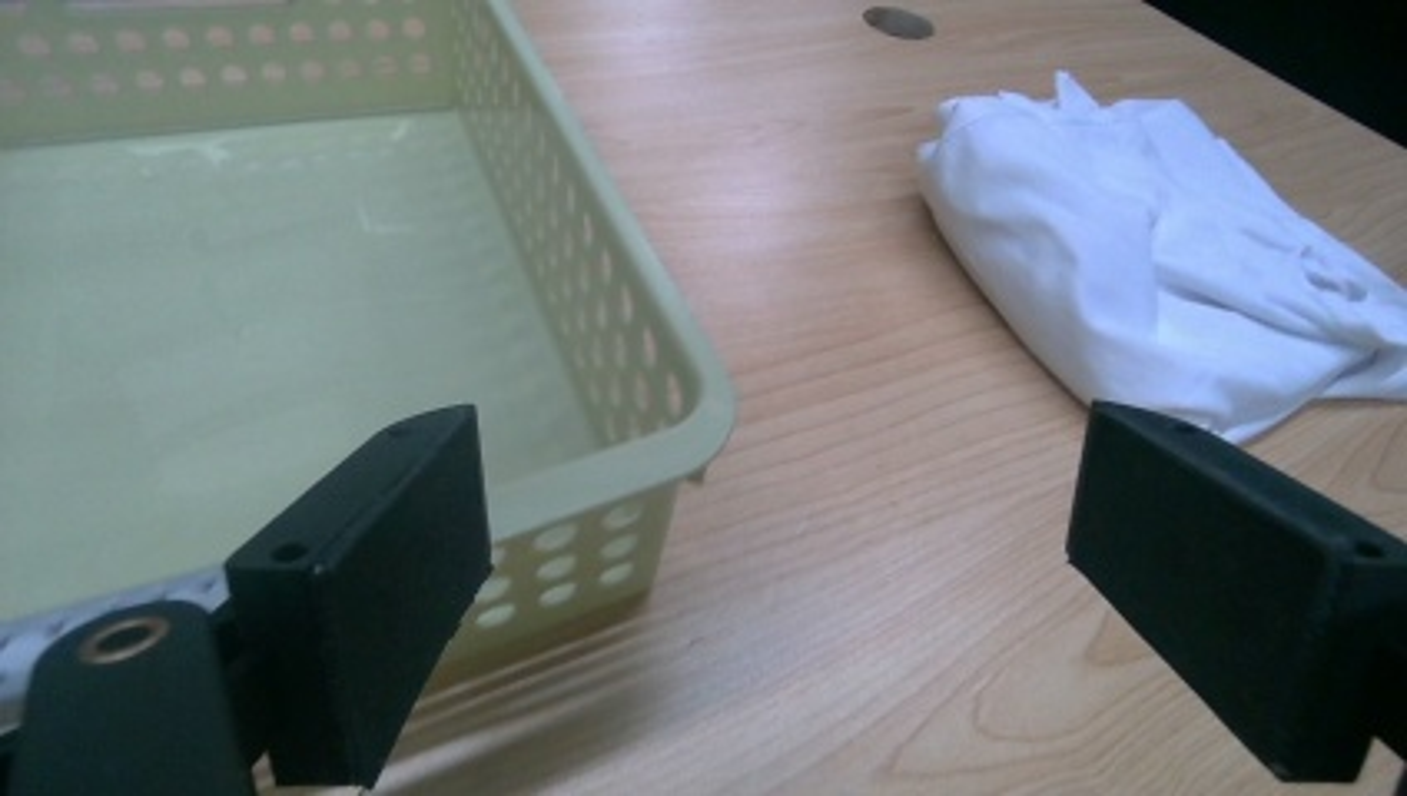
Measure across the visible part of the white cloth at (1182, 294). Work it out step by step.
Actual size ≈ 17.9 cm
Edge pixels: (951, 100), (1309, 401)
Apparent size = √((1309 - 951)² + (401 - 100)²) = 468 px
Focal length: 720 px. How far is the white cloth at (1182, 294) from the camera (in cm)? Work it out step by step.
Depth = focal length · actual size / apparent size = 720 · 17.9 / 468 = 27.5 cm
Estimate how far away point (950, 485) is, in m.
0.24
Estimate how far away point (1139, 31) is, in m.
0.54
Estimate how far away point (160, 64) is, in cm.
28.6
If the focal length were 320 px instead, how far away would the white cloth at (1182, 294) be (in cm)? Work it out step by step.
Depth = focal length · actual size / apparent size = 320 · 17.9 / 468 = 12.2 cm
